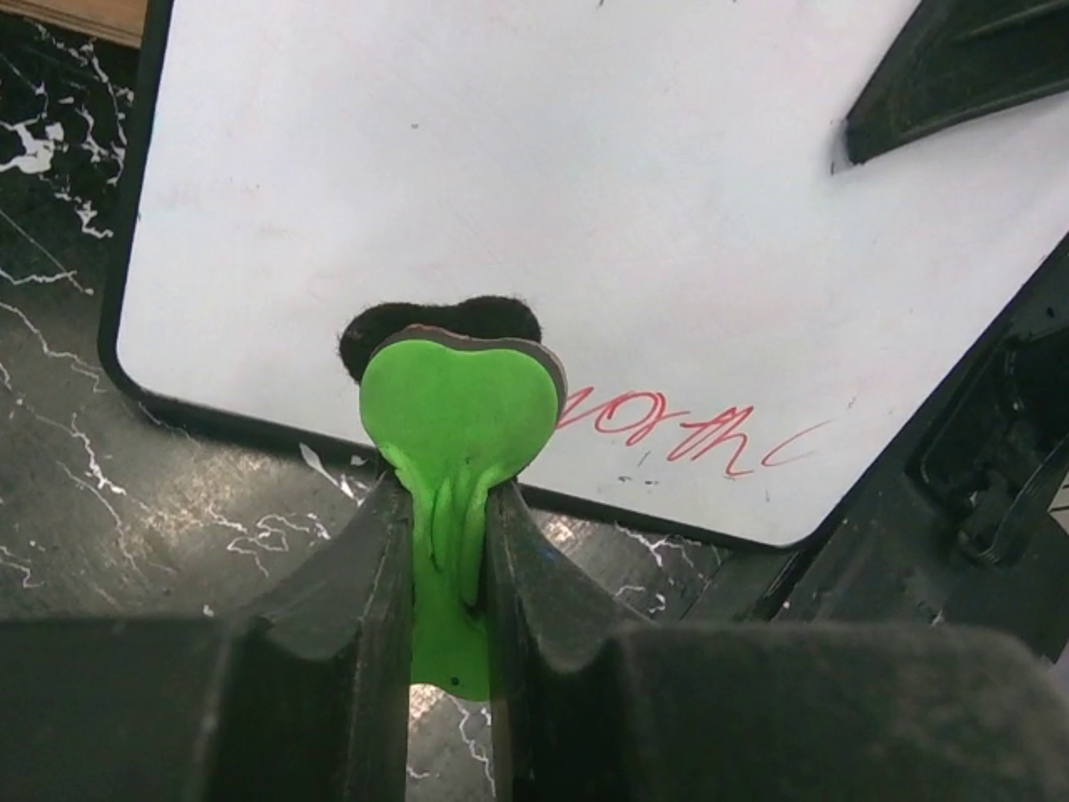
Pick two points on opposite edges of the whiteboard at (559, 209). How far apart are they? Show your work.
Physical size: about 28.6 cm
Opposite edges: (150, 117), (1003, 309)
Size in pixels = sqrt((1003 - 150)^2 + (309 - 117)^2) = 874 px
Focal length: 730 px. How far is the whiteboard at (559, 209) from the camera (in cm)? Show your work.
Depth = focal length * physical size / size in pixels = 730 * 28.6 / 874 = 23.9 cm
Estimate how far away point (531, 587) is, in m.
0.088
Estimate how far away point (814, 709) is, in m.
0.031
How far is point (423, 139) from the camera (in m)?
0.208
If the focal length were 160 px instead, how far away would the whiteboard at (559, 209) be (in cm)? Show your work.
Depth = focal length * physical size / size in pixels = 160 * 28.6 / 874 = 5.2 cm
